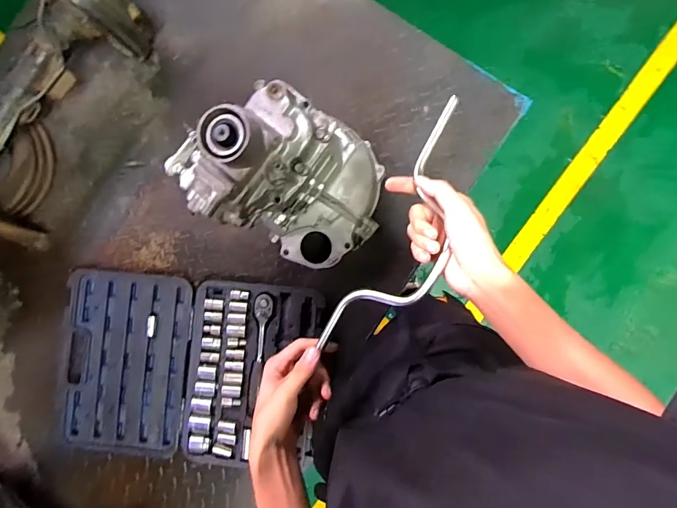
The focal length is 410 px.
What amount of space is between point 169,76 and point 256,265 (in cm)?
46.4

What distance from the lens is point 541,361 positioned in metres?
0.419

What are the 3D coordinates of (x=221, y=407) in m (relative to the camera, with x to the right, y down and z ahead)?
(-0.239, 0.314, 0.849)

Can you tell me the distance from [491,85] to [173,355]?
0.875 metres

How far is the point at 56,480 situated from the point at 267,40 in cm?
101.5

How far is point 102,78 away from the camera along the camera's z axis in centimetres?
94.0

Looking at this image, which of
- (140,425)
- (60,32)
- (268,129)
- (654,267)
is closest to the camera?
(268,129)

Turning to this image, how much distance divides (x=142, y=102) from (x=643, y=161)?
165.9 cm

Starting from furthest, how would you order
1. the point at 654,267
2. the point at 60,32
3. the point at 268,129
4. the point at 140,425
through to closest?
the point at 654,267, the point at 140,425, the point at 60,32, the point at 268,129

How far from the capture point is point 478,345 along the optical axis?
55.5cm

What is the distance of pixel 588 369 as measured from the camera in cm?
40.3

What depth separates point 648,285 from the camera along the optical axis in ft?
4.970

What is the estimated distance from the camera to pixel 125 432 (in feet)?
2.874

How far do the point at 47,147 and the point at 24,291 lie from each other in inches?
12.56

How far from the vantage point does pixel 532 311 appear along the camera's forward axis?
0.416 m

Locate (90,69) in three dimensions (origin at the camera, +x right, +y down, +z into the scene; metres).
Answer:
(-0.562, -0.417, 0.943)

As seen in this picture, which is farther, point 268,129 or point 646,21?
point 646,21

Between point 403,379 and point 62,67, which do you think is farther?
point 62,67

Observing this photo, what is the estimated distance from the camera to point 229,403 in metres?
0.853

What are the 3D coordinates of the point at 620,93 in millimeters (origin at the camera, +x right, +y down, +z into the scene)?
(1040, -593, 1513)

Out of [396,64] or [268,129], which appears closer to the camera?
[268,129]

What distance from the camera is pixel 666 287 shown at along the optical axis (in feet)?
4.950

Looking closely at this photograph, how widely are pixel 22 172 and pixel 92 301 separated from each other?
0.960 feet
